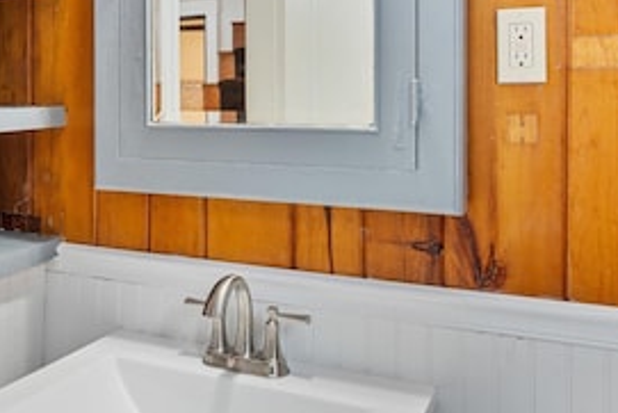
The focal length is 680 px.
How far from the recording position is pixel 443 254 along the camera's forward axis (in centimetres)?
113

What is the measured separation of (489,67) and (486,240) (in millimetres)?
270

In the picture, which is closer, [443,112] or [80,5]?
[443,112]

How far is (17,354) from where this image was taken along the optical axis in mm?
1375

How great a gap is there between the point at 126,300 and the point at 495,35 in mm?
835

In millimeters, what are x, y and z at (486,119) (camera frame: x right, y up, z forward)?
(274, 140, 1071)

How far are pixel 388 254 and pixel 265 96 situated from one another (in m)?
0.34

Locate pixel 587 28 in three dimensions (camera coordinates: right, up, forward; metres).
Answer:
(0.41, 0.27, 1.00)

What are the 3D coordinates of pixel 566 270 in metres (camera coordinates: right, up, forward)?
(0.38, -0.09, 1.07)

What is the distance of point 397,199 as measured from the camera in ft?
3.57

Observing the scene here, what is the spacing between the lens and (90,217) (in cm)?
138

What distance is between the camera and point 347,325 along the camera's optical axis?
46.6 inches

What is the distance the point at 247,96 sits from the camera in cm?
118

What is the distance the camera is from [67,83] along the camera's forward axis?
4.45ft

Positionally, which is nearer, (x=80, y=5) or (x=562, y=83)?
(x=562, y=83)

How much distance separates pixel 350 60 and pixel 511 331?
480 millimetres

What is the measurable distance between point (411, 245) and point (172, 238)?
47 centimetres

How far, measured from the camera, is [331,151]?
1.12m

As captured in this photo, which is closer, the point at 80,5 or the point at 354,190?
the point at 354,190

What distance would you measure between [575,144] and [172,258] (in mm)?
737

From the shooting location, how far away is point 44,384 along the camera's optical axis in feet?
3.58
